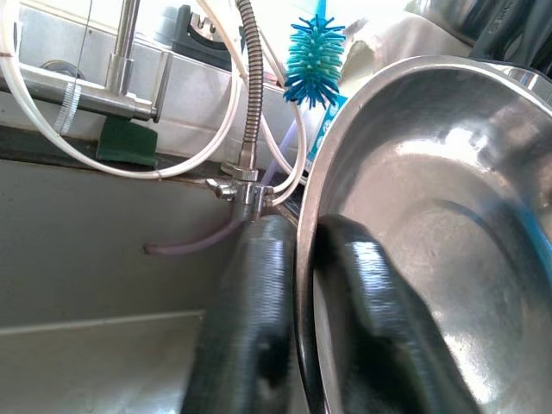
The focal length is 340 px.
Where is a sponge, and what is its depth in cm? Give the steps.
Position in the image: (127, 141)
Edge pixels: (100, 138), (156, 144)
Span in the image = √((156 − 100)² + (144 − 138)²) = 56 px
Physical span ≈ 6.4 cm
Distance from the camera = focal length × physical span / span in the image = 340 × 6.4 / 56 = 38.9 cm
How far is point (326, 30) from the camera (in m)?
0.342
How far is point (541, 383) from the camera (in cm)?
14.3
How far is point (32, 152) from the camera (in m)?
0.341
